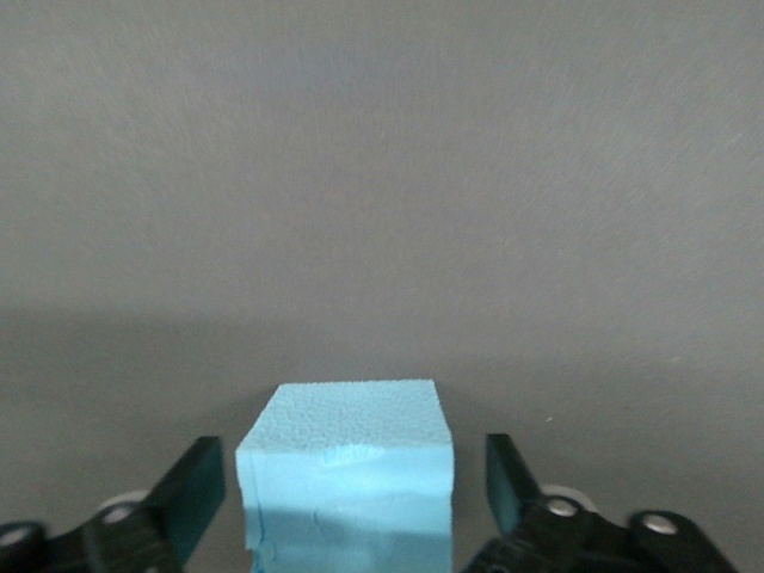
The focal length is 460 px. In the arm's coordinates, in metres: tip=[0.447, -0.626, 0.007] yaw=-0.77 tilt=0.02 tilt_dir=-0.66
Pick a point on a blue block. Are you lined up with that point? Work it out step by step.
Blue block: at (346, 462)
Going straight down, the gripper lands at: (356, 466)
Gap right in the image ≈ 0.000 m
Gap up in the image ≈ 0.021 m
Image right, in the arm's axes = (cos(yaw), sin(yaw)) = (cos(-0.77), sin(-0.77)) = (0.718, -0.696)
Image up, in the arm's axes = (-sin(yaw), cos(yaw)) = (0.696, 0.718)
Move = gap right × image right + gap up × image up = 0.000 × (0.718, -0.696) + 0.021 × (0.696, 0.718) = (0.015, 0.015) m
New position = tip + move = (0.447, -0.626) + (0.015, 0.015) = (0.462, -0.611) m
Length of the move = √(0.015² + 0.015²) = 0.021 m
Lined up (within 0.02 m)? 0.021 ≥ 0.02, so no
